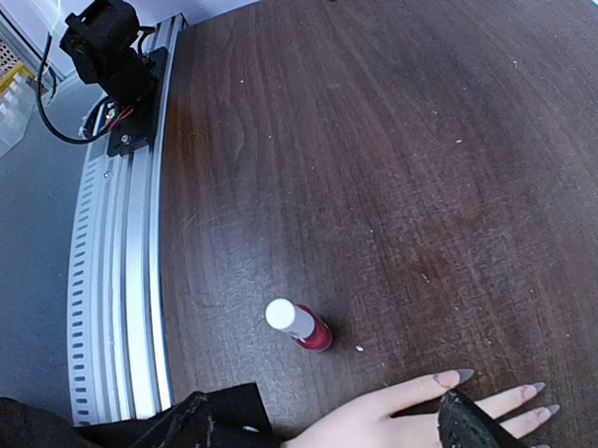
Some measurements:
- Along the direction of approach, how far does the white cylindrical cap at (x=286, y=317) lie ahead of the tips?
- 6.2 centimeters
- How far should the hand move laterally to line up with the white cylindrical cap at (x=286, y=317)?
- left: 1.8 centimeters
